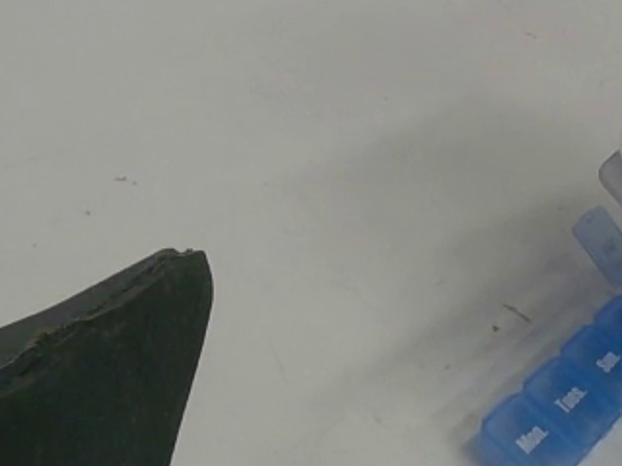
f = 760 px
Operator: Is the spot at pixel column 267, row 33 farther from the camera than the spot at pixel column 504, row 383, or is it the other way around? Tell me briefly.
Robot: The spot at pixel column 267, row 33, I'd say.
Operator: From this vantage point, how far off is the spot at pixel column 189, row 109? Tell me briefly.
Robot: Maybe 45.4 cm.
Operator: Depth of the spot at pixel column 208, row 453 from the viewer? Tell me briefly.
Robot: I'd estimate 32.2 cm.
